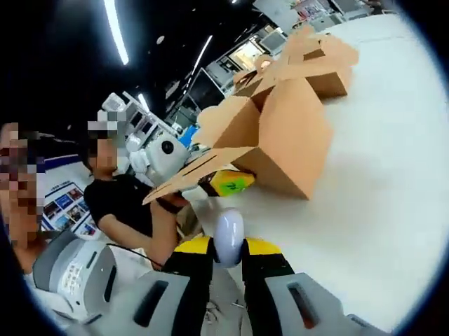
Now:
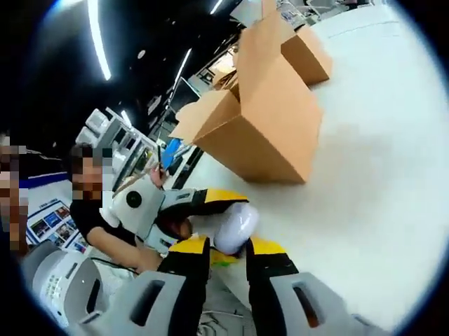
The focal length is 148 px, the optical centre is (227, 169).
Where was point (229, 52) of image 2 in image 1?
[250, 41]
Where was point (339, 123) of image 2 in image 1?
[348, 148]
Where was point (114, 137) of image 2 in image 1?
[130, 120]
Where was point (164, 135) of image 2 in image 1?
[181, 119]
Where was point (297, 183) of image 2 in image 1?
[302, 198]
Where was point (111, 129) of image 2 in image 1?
[127, 113]
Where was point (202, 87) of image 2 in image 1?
[221, 74]
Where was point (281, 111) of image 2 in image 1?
[295, 139]
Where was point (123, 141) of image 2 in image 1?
[139, 124]
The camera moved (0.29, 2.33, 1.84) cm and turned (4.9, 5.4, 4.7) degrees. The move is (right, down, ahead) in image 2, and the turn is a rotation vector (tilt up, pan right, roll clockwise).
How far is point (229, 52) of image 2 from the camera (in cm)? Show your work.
Match in image 1: (250, 41)
Lens distortion: too large to triangulate
Estimated depth ~ 448.8 cm
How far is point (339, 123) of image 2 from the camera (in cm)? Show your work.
Match in image 1: (348, 148)
Lens distortion: too large to triangulate
Estimated depth ~ 10.9 cm
